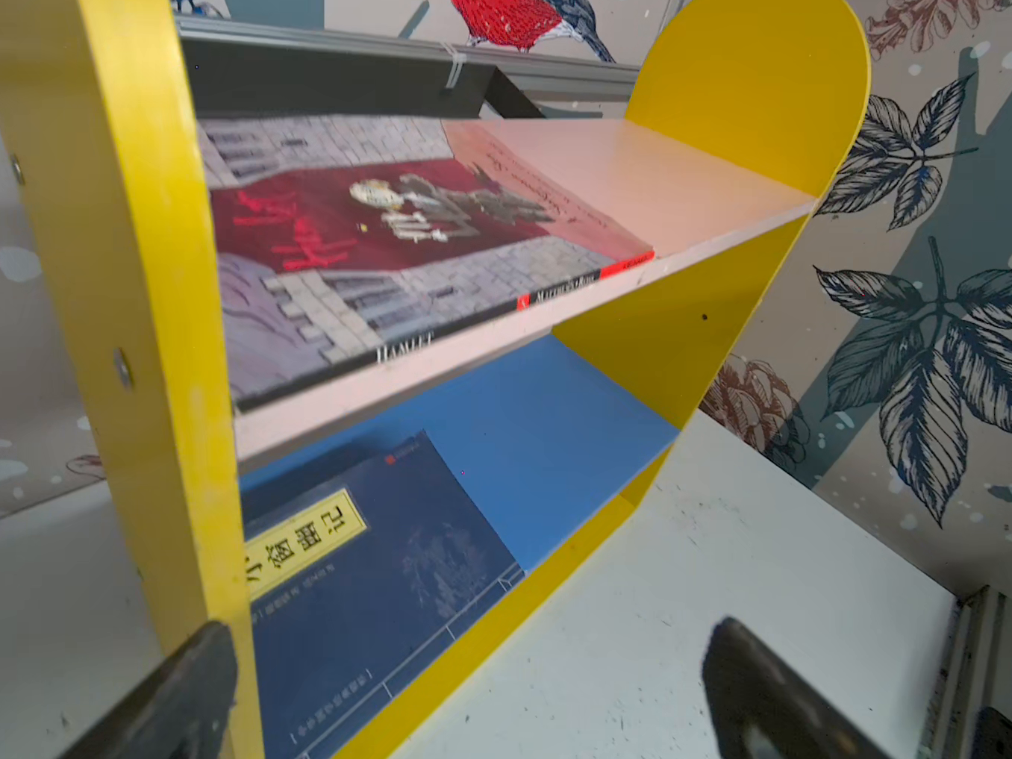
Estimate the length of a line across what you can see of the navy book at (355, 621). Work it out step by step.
Real span ≈ 13.4 cm
Endpoints: (257, 515), (411, 681)
Apparent span = √((411 − 257)² + (681 − 515)²) = 226 px
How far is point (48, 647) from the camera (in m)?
0.423
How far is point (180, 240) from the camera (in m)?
0.088
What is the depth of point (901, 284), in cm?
66.1
